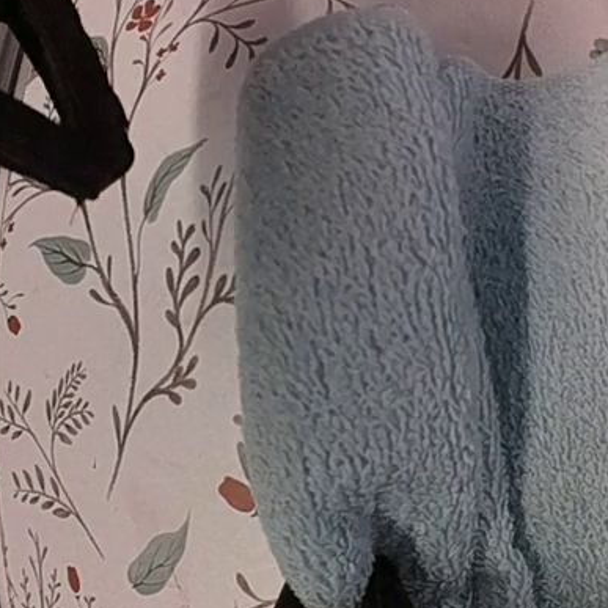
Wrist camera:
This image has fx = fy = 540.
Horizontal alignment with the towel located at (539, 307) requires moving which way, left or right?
Right.
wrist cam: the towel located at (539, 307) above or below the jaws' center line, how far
You need 0.048 m up.
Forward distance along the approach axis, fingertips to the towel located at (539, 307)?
Roughly 0.023 m.
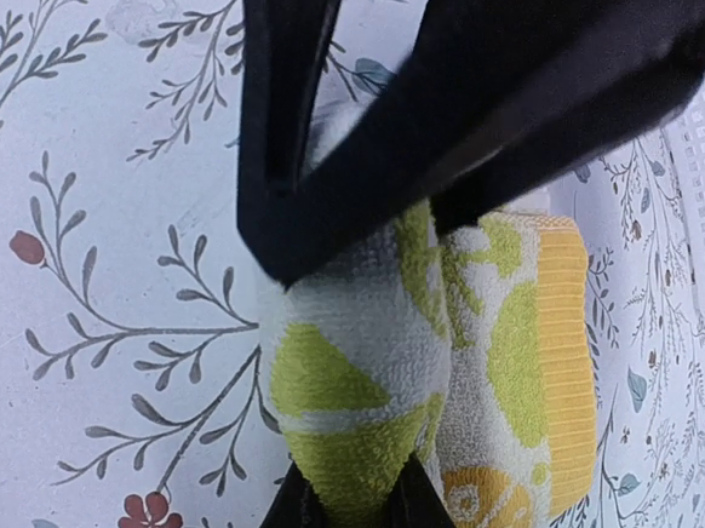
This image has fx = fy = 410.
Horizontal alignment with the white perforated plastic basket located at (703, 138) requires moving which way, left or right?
Right.
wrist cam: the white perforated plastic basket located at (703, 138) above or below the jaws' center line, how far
You need 0.066 m up.
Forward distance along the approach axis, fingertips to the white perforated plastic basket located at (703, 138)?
Roughly 0.146 m.
